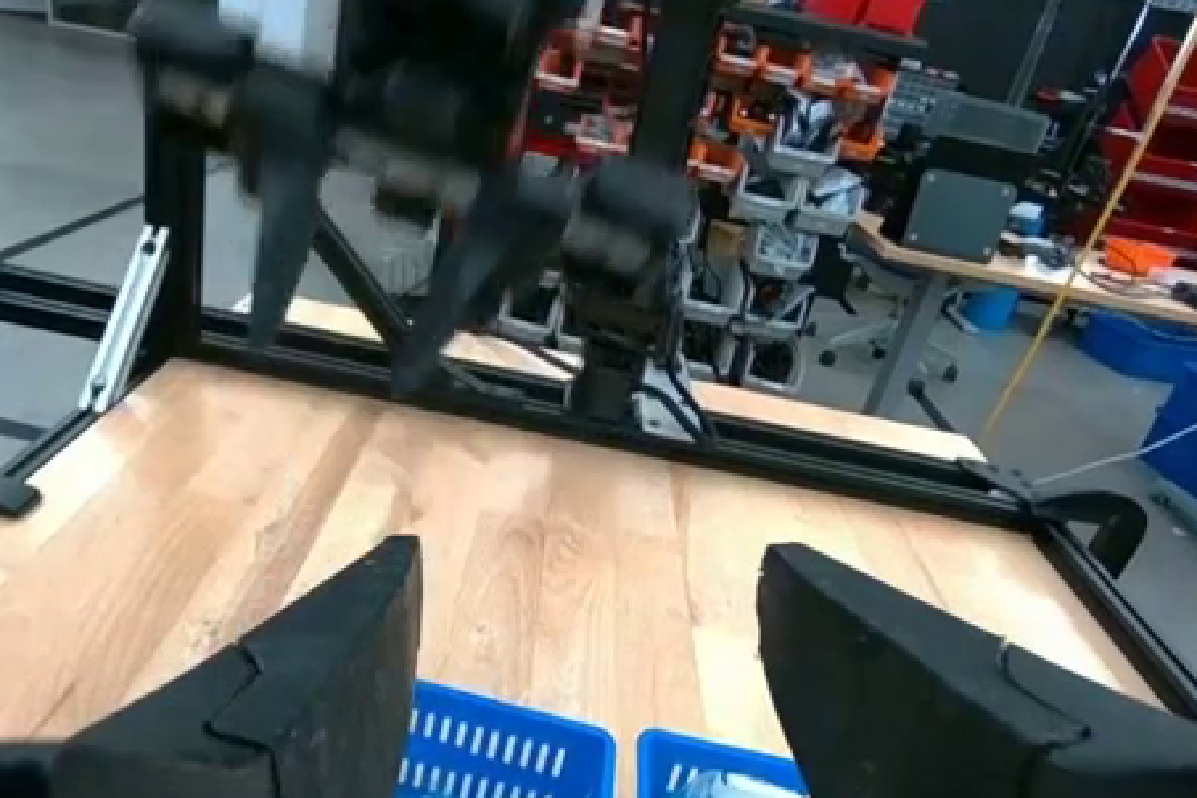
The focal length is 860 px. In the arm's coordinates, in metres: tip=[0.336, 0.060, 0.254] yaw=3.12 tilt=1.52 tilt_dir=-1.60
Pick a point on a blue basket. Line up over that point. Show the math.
Blue basket: pixel (516, 762)
Where the gripper would land: below the image
Gap right in the image ~ 0.028 m
Gap up in the image ~ 0.180 m
Image right, in the arm's axes = (cos(yaw), sin(yaw)) = (cos(3.12), sin(3.12)) = (-1.000, 0.022)
Image up, in the arm's axes = (-sin(yaw), cos(yaw)) = (-0.022, -1.000)
Move = gap right * image right + gap up * image up = 0.028 * (-1.000, 0.022) + 0.180 * (-0.022, -1.000) = (-0.032, -0.179) m
New position = tip + move = (0.336, 0.060) + (-0.032, -0.179) = (0.304, -0.119) m
Length of the move = sqrt((-0.032)**2 + (-0.179)**2) = 0.182 m
Lined up to begin with (within 0.02 m)? 0.182 >= 0.02, so no
